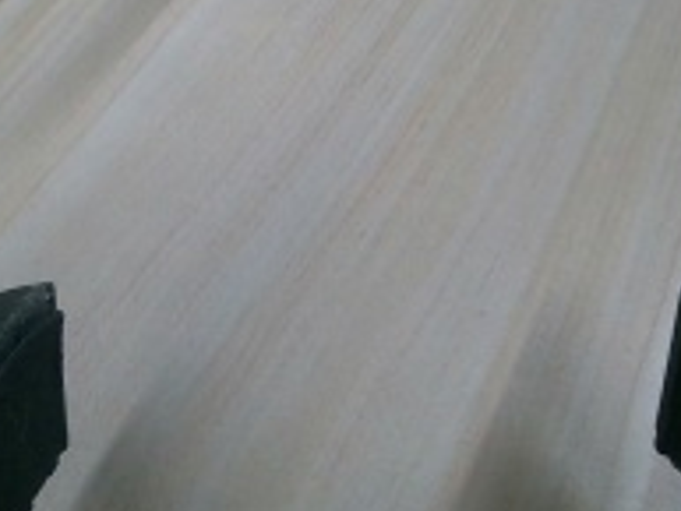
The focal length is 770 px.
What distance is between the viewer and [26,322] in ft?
0.27

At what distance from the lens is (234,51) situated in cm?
15.4

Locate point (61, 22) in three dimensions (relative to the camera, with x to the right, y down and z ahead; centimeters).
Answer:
(-5.6, -4.7, 15.3)

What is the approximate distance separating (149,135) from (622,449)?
0.321 feet

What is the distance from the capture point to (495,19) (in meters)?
0.17

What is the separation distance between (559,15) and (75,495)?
13.4 centimetres

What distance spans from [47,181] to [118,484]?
0.06 m

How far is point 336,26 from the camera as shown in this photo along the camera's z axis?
6.27 inches

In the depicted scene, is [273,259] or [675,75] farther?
[675,75]

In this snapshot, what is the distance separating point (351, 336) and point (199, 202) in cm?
3.7

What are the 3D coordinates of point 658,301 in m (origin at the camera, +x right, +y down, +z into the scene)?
(0.055, 0.008, 0.136)

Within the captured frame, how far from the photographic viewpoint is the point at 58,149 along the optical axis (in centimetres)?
13.9

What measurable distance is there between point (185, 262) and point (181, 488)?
38 mm

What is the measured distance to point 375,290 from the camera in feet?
0.43

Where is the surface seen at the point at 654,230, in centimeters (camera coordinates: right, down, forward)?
(5.7, -0.4, 14.3)

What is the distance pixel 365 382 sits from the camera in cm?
12.3

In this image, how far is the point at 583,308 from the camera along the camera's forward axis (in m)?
0.13

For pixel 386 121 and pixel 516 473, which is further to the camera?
pixel 386 121

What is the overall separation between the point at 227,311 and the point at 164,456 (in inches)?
1.02

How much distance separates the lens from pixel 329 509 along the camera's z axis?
113 mm
